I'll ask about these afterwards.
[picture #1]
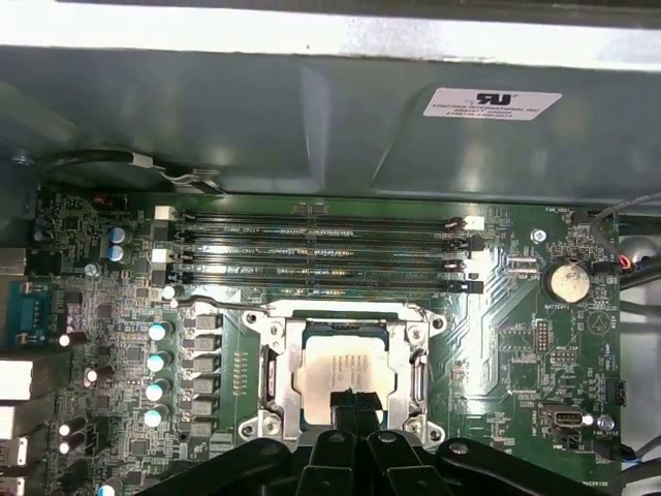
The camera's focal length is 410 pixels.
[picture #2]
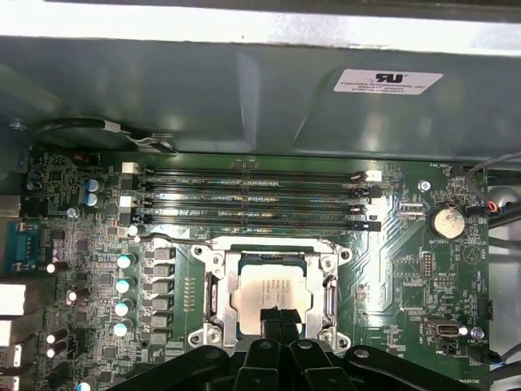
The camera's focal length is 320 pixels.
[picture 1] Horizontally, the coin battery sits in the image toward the right.
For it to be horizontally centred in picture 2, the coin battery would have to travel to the left.
